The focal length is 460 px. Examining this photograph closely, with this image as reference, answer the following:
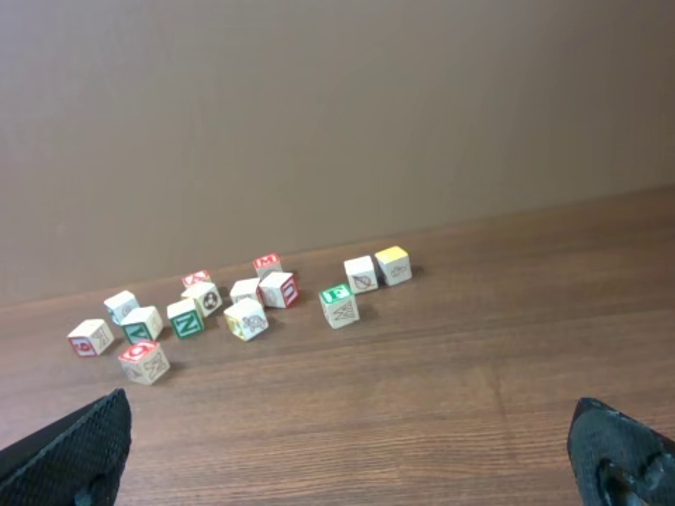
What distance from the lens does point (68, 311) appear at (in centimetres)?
64.8

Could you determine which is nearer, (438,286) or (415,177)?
(438,286)

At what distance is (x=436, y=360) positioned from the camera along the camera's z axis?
0.382 metres

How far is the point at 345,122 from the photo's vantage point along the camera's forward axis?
57.0 cm

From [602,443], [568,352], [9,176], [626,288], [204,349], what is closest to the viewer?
[602,443]

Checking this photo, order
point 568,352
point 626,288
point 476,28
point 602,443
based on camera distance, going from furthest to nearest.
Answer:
1. point 476,28
2. point 626,288
3. point 568,352
4. point 602,443

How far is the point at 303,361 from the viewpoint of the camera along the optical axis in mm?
422

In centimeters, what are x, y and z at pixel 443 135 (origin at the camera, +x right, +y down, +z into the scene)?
(13.4, -14.8, 56.9)

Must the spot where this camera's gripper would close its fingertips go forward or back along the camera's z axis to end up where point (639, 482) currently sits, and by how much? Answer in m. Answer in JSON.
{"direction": "back", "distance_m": 0.023}

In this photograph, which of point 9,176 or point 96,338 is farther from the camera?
point 9,176

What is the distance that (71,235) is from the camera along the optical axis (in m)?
0.660

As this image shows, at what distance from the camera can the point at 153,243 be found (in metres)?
0.659

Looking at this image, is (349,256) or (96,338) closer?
(96,338)

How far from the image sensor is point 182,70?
553 millimetres

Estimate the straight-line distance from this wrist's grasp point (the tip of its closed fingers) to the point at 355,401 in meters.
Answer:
0.280

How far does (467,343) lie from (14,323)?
625 millimetres

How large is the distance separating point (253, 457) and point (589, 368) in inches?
10.12

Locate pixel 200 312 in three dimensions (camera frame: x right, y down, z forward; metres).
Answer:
(-0.157, 0.068, 0.527)

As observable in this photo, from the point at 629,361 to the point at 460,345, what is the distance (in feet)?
0.413

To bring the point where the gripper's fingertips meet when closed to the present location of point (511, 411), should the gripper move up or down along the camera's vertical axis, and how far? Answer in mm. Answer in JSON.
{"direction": "down", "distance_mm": 77}

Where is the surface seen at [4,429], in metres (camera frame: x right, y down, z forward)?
(-0.312, 0.166, 0.433)

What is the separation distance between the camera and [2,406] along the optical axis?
0.468 m

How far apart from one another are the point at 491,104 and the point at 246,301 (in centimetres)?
37.2

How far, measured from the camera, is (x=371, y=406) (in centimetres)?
35.1

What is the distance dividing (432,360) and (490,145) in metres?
0.315

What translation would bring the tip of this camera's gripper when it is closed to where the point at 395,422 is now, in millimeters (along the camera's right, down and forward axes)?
(40, 90, 238)

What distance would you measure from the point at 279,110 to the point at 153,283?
1.017 feet
